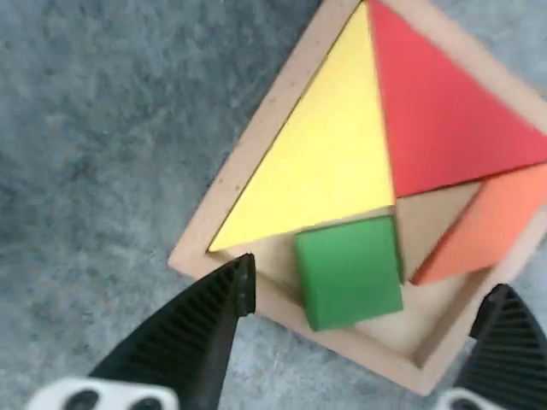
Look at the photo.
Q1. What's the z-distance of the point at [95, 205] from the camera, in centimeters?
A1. 15.4 centimeters.

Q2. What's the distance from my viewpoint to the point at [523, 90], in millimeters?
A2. 160 millimeters.

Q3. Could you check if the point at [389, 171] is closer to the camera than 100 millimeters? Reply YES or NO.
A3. NO.

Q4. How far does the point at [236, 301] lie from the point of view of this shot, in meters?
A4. 0.114 meters.

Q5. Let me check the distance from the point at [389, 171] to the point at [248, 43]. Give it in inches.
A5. 2.9 inches.

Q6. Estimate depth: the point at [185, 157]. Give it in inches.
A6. 6.0 inches.

